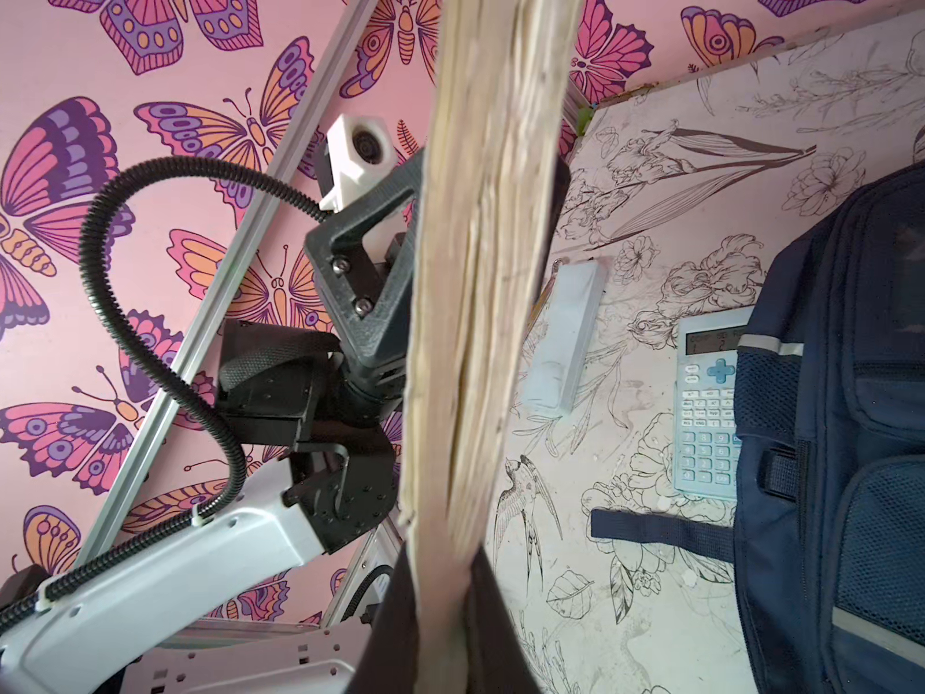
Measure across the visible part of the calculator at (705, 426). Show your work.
Real size ≈ 16.2 cm
Edge pixels: (700, 496), (715, 312)
Size in pixels = √((715 − 700)² + (496 − 312)²) = 185 px
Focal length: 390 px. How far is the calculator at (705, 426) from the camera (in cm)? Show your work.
Distance = focal length × real size ÷ size in pixels = 390 × 16.2 ÷ 185 = 34.2 cm
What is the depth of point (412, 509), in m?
0.072
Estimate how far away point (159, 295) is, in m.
0.506
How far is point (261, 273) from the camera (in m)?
0.552
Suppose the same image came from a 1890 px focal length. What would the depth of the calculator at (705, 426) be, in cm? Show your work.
Distance = focal length × real size ÷ size in pixels = 1890 × 16.2 ÷ 185 = 165.5 cm
